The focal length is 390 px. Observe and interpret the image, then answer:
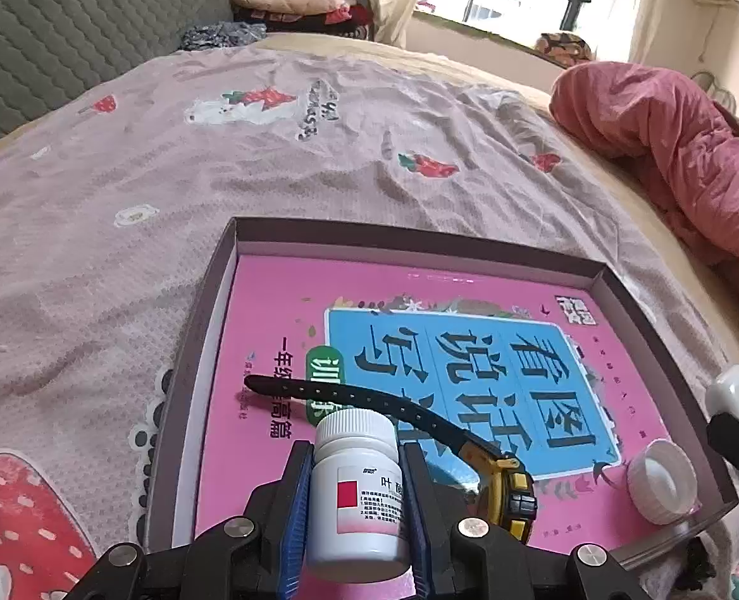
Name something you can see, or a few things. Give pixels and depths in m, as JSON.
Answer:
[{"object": "white pill bottle", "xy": [358, 497], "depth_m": 0.087}, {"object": "box tray", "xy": [608, 273], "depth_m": 0.296}, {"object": "bedsheet", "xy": [51, 298], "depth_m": 0.184}, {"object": "pink book", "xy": [266, 311], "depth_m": 0.223}]

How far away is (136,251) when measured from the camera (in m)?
0.236

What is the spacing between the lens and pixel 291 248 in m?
0.260

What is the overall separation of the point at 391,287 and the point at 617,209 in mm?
389

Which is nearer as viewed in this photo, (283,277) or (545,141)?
(283,277)

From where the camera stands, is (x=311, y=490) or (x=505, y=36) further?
(x=505, y=36)

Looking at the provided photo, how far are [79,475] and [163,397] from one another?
59 mm

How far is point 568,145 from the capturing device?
0.781 m

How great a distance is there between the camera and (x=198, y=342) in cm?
17.4

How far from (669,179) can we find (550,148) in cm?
34.4

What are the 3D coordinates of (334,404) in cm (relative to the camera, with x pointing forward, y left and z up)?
(18.4, 1.7, -5.0)

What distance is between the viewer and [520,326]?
256 millimetres

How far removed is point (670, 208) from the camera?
2.077 ft

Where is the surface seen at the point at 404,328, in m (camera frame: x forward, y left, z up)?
(0.232, -0.021, -0.017)

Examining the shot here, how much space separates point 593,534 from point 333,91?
64.4 cm

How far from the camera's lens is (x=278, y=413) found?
0.174 meters

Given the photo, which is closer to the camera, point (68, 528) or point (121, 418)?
point (68, 528)

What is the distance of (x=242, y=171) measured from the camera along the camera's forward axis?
0.346m
